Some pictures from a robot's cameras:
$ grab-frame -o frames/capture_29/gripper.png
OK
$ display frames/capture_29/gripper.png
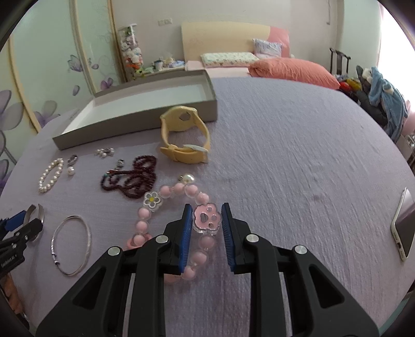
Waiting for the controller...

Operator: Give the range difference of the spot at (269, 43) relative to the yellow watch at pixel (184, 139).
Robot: 1320 mm.
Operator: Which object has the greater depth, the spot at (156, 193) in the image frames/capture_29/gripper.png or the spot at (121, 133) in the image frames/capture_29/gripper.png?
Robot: The spot at (121, 133) in the image frames/capture_29/gripper.png.
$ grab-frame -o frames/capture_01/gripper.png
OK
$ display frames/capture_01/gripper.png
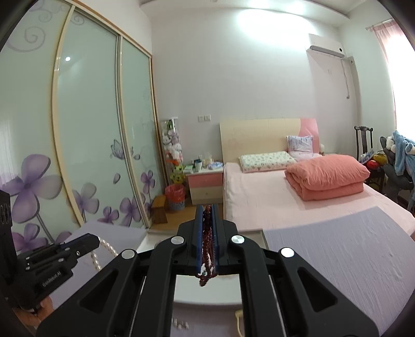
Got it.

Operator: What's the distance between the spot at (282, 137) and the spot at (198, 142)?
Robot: 1193 mm.
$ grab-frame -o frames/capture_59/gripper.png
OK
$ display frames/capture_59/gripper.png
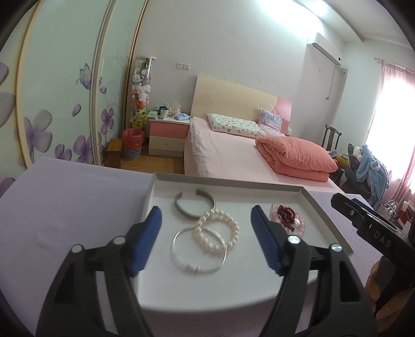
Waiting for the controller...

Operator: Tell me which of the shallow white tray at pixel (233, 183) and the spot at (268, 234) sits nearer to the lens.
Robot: The spot at (268, 234).
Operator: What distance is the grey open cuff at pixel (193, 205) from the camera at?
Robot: 254 mm.
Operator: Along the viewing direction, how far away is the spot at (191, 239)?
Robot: 197 mm.
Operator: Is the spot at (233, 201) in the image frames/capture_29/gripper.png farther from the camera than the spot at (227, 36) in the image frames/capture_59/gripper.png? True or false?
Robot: False.
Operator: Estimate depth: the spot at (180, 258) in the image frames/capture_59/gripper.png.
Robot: 169 mm.
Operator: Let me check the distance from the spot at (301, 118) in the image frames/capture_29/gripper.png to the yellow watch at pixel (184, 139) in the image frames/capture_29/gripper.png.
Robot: 204 mm.
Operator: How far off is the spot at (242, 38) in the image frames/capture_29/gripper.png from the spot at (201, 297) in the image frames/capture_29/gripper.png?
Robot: 2372 mm.
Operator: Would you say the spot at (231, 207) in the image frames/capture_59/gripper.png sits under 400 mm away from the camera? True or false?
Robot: True.
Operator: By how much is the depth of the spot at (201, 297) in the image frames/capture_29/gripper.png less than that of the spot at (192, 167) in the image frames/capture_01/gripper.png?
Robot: 2058 mm.
